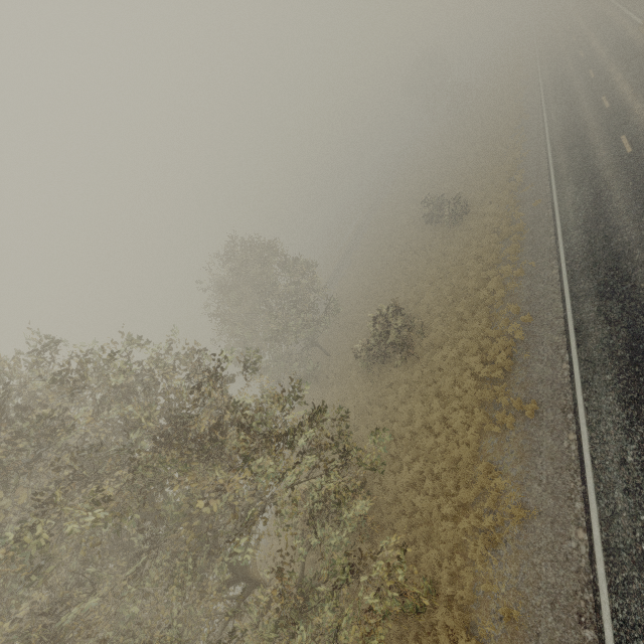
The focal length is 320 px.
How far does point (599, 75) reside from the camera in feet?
82.5

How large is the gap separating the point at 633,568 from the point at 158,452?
473 inches

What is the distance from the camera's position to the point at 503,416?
12922mm

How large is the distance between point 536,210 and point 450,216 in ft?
27.2

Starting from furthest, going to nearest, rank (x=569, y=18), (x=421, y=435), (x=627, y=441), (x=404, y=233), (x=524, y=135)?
(x=569, y=18)
(x=404, y=233)
(x=524, y=135)
(x=421, y=435)
(x=627, y=441)

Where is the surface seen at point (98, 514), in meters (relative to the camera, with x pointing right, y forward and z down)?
(-4.10, 5.89, 3.53)

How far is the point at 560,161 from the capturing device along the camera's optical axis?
2170 centimetres

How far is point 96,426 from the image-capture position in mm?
8805

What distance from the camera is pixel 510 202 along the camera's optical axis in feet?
74.7

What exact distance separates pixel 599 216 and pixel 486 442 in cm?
1250

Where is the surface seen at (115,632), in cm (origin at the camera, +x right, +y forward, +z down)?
(-534, 831, 801)

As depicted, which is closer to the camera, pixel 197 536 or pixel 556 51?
pixel 197 536

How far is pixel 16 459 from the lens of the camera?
22.7ft

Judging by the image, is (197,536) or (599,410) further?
(599,410)

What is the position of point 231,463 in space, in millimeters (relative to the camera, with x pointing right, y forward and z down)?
(-2498, 8930, 3921)

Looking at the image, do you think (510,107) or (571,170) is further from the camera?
(510,107)

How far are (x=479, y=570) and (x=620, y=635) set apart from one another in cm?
365

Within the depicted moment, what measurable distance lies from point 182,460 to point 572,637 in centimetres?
1074

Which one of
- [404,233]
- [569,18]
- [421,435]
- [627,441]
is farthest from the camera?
[569,18]

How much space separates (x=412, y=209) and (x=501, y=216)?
64.2ft

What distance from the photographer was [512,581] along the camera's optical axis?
956 cm

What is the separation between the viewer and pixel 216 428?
903 centimetres
